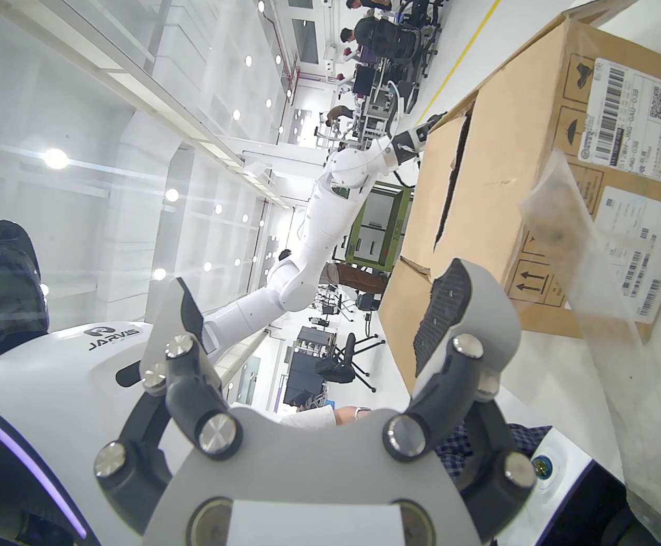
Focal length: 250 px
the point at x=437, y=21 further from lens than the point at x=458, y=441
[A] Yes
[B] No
[A]
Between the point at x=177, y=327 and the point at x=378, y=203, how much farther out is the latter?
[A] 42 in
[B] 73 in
[B]
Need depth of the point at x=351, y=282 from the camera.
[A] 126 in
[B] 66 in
[A]
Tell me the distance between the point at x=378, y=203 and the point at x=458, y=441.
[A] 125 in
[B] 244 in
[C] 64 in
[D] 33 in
[C]
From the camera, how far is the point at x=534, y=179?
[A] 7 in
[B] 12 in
[A]
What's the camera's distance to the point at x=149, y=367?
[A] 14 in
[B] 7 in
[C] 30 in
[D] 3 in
[D]
